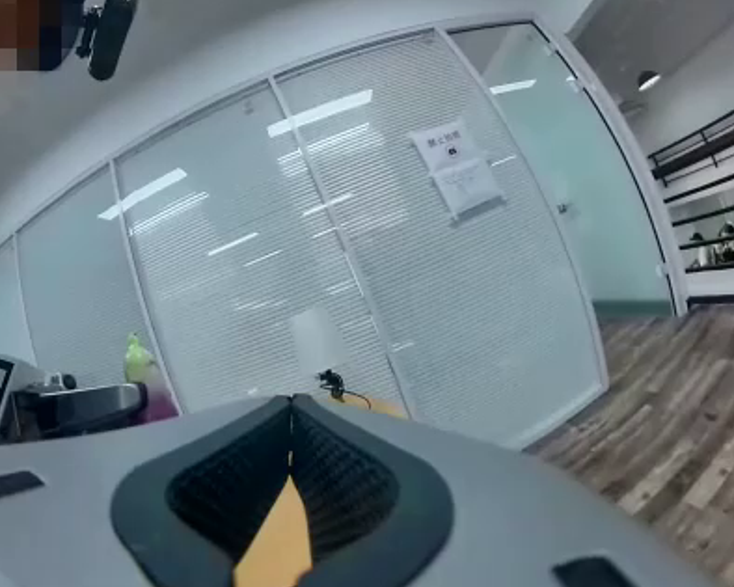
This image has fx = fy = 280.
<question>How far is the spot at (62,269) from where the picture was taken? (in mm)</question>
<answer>1086</answer>
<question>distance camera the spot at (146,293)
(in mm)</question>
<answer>1177</answer>
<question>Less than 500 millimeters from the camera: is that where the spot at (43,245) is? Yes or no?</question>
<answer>no</answer>
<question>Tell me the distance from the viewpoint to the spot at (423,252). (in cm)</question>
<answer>134.0</answer>
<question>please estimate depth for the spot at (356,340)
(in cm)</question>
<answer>130.4</answer>
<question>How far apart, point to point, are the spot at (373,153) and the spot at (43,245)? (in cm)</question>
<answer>215.0</answer>
